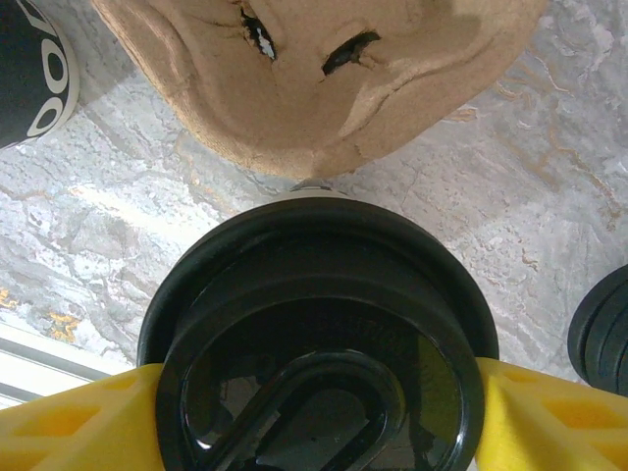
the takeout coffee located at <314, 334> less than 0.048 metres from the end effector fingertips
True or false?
true
